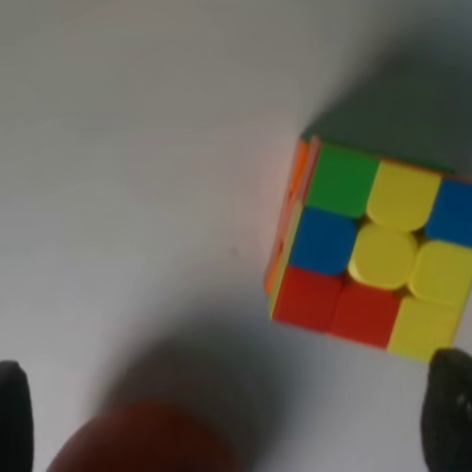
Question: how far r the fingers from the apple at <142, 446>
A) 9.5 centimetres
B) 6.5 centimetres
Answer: A

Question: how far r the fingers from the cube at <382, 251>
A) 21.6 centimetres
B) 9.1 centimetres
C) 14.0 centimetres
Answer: B

